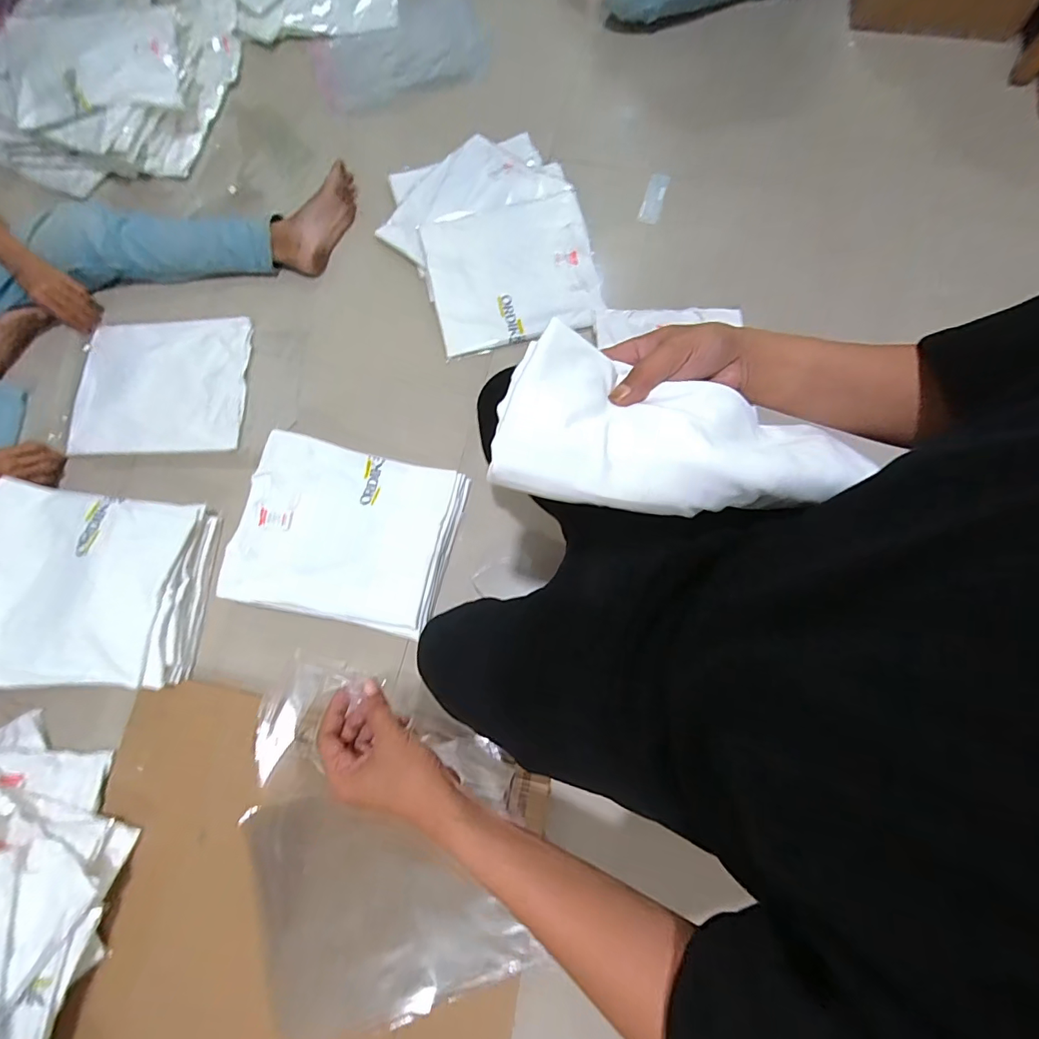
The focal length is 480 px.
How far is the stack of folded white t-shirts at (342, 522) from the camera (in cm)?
80.3
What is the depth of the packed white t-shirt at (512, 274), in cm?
95.3
